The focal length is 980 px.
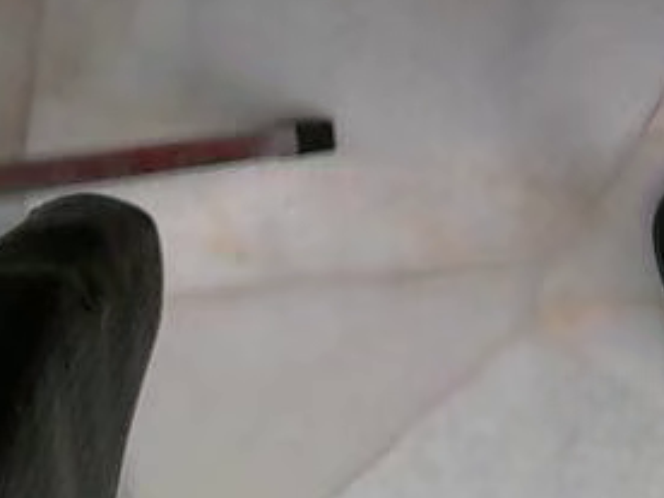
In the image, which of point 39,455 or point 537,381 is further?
point 537,381

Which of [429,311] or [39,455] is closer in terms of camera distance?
[39,455]

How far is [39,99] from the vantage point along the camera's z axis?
674 mm

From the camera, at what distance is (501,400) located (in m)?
0.629

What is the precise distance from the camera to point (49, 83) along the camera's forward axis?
67.0cm

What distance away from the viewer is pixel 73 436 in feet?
0.254

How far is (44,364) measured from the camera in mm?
71

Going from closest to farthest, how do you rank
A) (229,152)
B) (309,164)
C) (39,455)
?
1. (39,455)
2. (229,152)
3. (309,164)

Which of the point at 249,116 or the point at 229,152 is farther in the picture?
the point at 249,116

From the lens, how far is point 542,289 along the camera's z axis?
2.010 feet

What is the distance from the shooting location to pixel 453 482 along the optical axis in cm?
64.5

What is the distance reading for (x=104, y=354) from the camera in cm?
8.4

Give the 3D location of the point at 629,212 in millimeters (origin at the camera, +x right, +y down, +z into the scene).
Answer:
(183, -22, 593)

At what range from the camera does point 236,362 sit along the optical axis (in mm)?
668

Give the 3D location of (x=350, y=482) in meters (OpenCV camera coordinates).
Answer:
(0.013, 0.154, 0.663)

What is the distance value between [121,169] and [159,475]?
0.271 m

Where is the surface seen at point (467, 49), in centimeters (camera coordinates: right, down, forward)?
(8.5, -12.5, 60.2)

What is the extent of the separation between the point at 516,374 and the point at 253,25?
28.0cm

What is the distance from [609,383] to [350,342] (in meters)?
0.167

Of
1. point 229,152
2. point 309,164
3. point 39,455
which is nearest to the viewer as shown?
point 39,455

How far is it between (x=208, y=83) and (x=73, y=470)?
58.4cm

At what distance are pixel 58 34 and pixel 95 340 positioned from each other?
62.4cm

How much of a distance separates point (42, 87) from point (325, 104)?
0.648 ft
